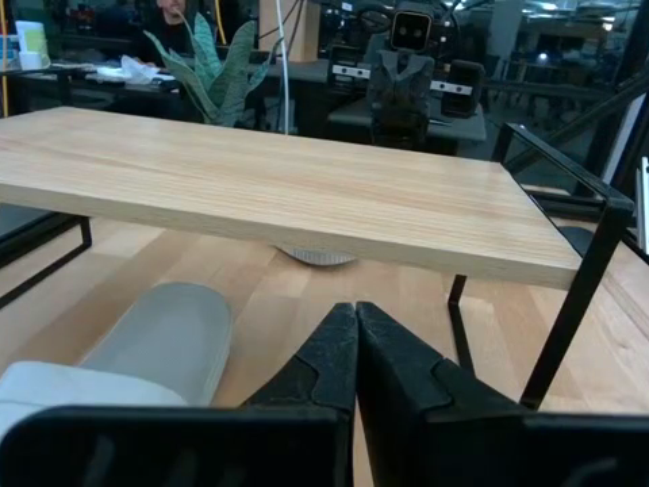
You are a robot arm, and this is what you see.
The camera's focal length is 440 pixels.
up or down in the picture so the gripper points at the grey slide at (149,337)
Down.
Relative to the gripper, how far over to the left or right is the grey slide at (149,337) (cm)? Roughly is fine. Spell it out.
Left: thirteen centimetres.
